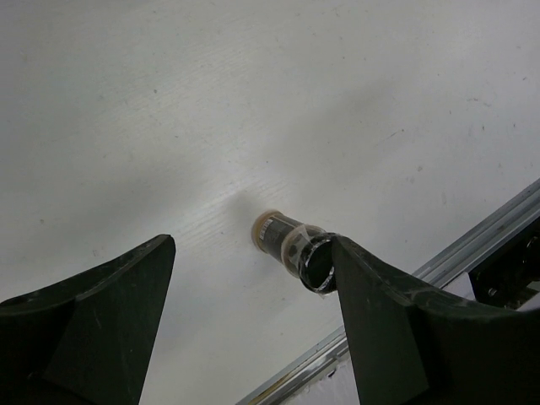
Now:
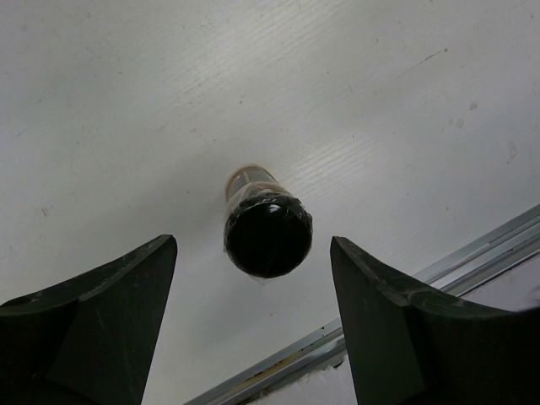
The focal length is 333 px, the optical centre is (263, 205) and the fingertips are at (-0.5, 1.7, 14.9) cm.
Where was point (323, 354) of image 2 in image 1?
[317, 368]
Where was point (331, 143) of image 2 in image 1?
[330, 193]
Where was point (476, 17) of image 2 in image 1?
[419, 110]
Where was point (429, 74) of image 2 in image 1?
[393, 146]
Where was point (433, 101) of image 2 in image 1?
[396, 164]
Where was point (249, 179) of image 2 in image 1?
[287, 222]
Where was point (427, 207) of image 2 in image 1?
[393, 241]
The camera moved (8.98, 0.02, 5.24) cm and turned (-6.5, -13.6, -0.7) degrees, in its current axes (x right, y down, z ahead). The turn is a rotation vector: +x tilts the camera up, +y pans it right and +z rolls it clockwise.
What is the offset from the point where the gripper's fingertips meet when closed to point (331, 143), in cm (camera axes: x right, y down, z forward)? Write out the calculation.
Match in image 1: (330, 193)
Lens distortion: small
Corrected for the turn = (330, 193) rotated by (6.5, 13.6, 0.7) degrees = (420, 154)
Disparity in x = 420 - 331 = 89 px
Pixels from centre = 420 - 263 = 157 px
Depth = (focal length × move right - pixels from centre × move ahead) / disparity = (333 × 8.98 - 157 × 5.24) / 89 = (2990.34 - 822.68) / 89 = 2167.66 / 89 = 24.4 cm
Right of the camera = (x - centre x) × depth / focal length = (331 - 263) × 24.4 / 333 = 5.0 cm
Down from the camera = (y - centre y) × depth / focal length = (143 - 205) × 24.4 / 333 = -4.5 cm
Offset = (right, down, depth) - fingertips = (5.0, -4.5, 24.4) - (-0.5, 1.7, 14.9) = (5.5, -6.2, 9.5) cm
Between the fingers? no
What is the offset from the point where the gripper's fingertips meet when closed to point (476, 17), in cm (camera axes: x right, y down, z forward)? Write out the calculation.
Match in image 1: (419, 110)
Lens distortion: small
Corrected for the turn = (419, 110) rotated by (6.5, 13.6, 0.7) degrees = (542, 50)
Disparity in x = 542 - 476 = 66 px
Pixels from centre = 542 - 263 = 279 px
Depth = (focal length × move right - pixels from centre × move ahead) / disparity = (333 × 8.98 - 279 × 5.24) / 66 = (2990.34 - 1461.96) / 66 = 1528.38 / 66 = 23.2 cm
Right of the camera ≈ 15.1 cm
Down from the camera ≈ -13.3 cm
Offset = (right, down, depth) - fingertips = (15.1, -13.3, 23.2) - (-0.5, 1.7, 14.9) = (15.6, -15.0, 8.3) cm
Between the fingers? no
